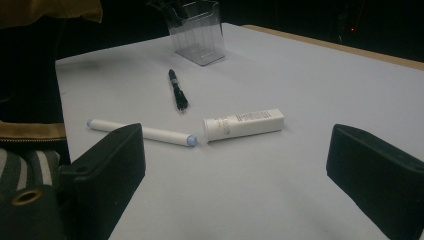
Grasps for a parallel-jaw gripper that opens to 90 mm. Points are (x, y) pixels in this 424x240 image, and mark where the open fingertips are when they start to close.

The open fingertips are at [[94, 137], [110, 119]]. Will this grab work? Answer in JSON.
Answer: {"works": true}

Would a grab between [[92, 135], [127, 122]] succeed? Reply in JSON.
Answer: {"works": false, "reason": "slips"}

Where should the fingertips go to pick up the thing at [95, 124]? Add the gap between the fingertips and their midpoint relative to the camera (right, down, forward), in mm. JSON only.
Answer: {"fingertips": [[97, 140], [107, 117]], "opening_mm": 47, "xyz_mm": [-136, 9, 271]}

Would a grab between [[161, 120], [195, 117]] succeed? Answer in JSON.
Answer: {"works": false, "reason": "misses"}

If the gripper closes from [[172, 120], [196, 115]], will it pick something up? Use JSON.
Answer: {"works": false, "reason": "misses"}

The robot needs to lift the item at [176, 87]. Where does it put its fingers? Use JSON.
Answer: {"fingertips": [[166, 90], [185, 87]]}

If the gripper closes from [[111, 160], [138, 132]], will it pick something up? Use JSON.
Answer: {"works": false, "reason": "misses"}

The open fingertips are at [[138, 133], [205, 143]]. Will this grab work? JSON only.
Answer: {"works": false, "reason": "blocked"}

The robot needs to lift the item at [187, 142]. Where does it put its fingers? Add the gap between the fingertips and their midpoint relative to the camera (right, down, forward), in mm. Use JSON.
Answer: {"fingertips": [[158, 153], [174, 127]], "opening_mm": 44, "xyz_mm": [-50, 21, 245]}

